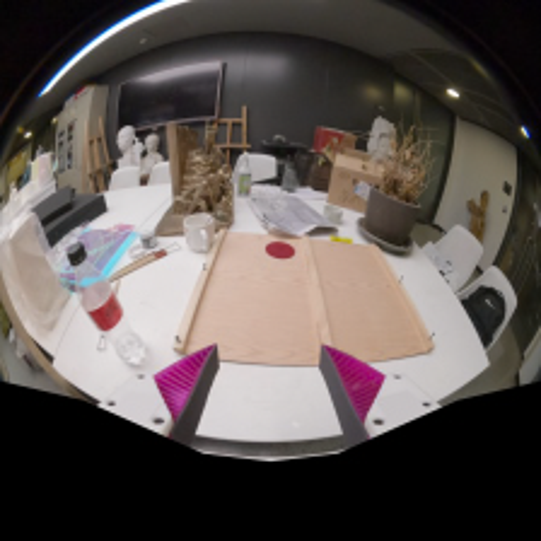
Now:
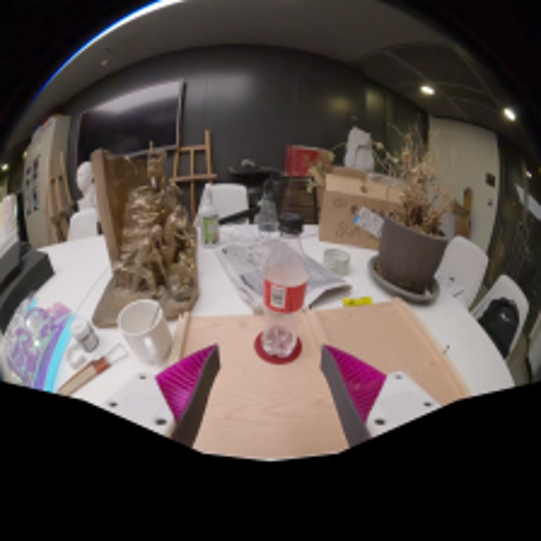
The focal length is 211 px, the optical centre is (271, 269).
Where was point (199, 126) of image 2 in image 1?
[237, 102]
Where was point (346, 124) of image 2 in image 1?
[373, 113]
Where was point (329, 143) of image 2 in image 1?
[358, 128]
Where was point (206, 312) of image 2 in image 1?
[237, 230]
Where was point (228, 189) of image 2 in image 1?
[260, 158]
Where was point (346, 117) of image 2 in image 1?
[374, 106]
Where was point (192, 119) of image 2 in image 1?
[230, 95]
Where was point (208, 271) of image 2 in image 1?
[241, 211]
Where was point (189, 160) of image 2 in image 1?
[226, 130]
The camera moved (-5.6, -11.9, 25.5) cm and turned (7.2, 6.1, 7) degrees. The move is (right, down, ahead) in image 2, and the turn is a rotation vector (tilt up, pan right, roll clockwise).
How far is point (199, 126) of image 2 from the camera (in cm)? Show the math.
In image 1: (237, 102)
Lens distortion: too large to triangulate
Estimated depth ≈ 176.4 cm
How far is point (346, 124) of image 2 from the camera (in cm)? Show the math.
In image 1: (373, 113)
Lens distortion: too large to triangulate
Estimated depth ≈ 203.4 cm
